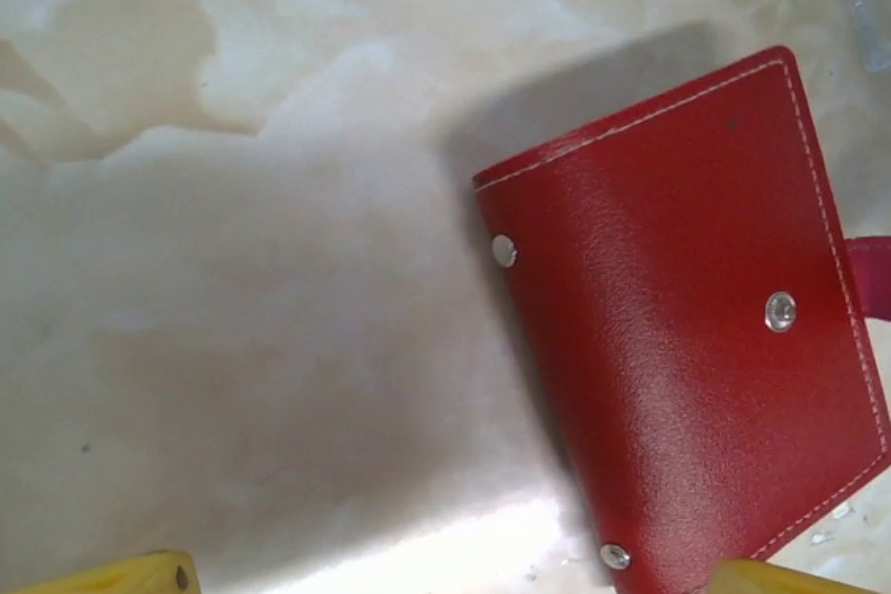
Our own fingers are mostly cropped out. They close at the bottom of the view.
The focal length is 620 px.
[request] Based on the wrist camera, what up or down move of the end effector aligns it with the wallet? Measure in cm.
[reply] Up by 2.9 cm
[request] How far to the left or right of where the gripper is pointing is the wallet? Measure in cm.
[reply] Right by 4.9 cm
[request] How much further along its pointing direction must the tool tip go to reach the level of the wallet? Measure in cm.
[reply] 5.0 cm
